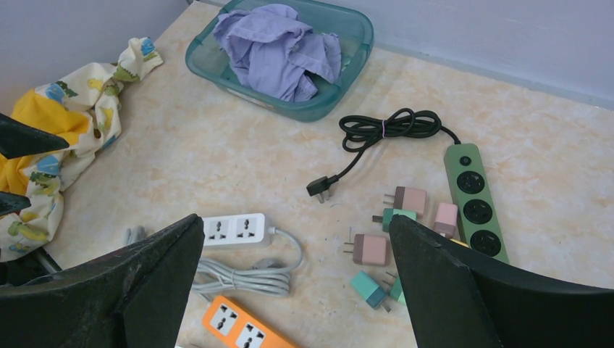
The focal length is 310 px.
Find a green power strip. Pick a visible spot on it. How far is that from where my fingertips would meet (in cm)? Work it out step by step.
Where the fingertips would meet: pixel (298, 219), depth: about 14.9 cm
Green power strip: pixel (474, 199), depth: about 44.0 cm
Forward = object depth - fingertip depth = 44.0 - 14.9 = 29.1 cm
Right of the fingertips: about 24.1 cm
Down from the fingertips: about 1.3 cm
Distance = sqrt(forward^2 + right^2 + down^2) = sqrt(29.1^2 + 24.1^2 + 1.3^2) = 37.8 cm
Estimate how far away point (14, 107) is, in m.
0.681
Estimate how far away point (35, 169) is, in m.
0.610
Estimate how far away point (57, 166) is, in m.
0.632
